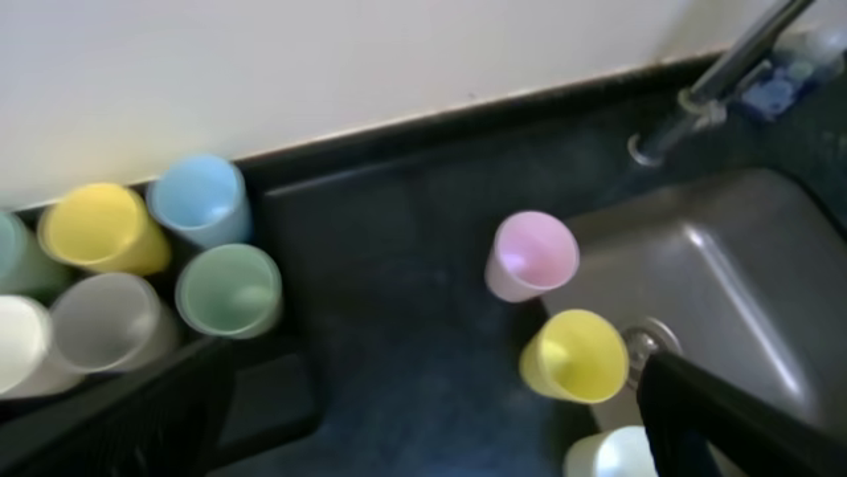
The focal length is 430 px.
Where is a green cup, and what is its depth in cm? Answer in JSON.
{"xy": [228, 288], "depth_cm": 38.6}
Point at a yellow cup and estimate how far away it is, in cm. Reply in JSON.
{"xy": [575, 357], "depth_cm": 39.1}
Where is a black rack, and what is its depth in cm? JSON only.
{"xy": [271, 388], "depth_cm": 39.1}
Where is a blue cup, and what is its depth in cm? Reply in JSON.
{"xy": [199, 199], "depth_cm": 40.6}
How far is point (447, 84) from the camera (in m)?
0.46
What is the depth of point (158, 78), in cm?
34.6
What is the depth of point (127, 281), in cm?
35.5
